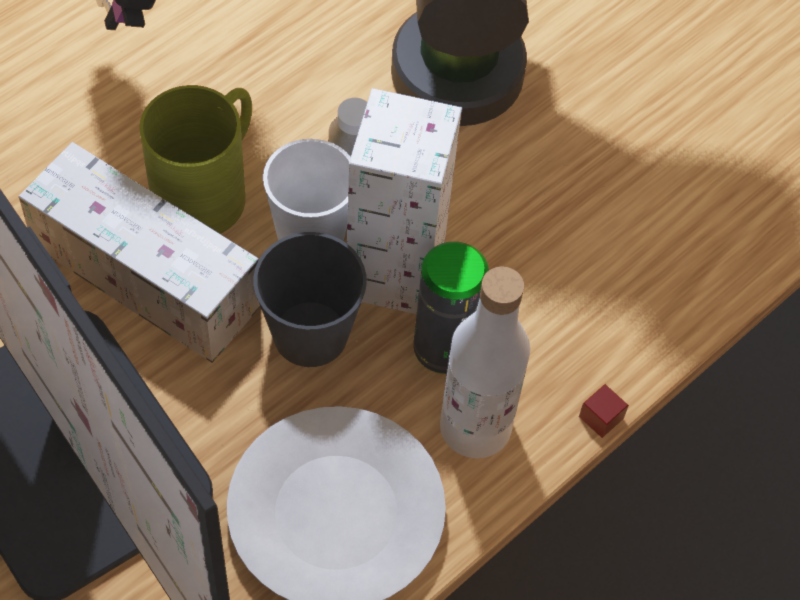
The segment joining the cup located at [308, 188] and the box located at [400, 192] has a length of 0.6ft.
The cup located at [308, 188] is at a depth of 4.7ft.
Checking the point at [74, 307] against the can located at [446, 299], the farther from the camera turns out to be the can located at [446, 299].
As for the box located at [400, 192] and the point at [251, 129], the farther away is the point at [251, 129].
As for the point at [526, 532] and the point at [231, 106], the farther away is the point at [526, 532].
Going straight from the point at [535, 339] to the point at [74, 307] covers 1.9ft.
Looking through the camera, the point at [535, 339] is about 4.6ft away.
From where the picture was taken, the point at [455, 430] is about 4.3ft away.
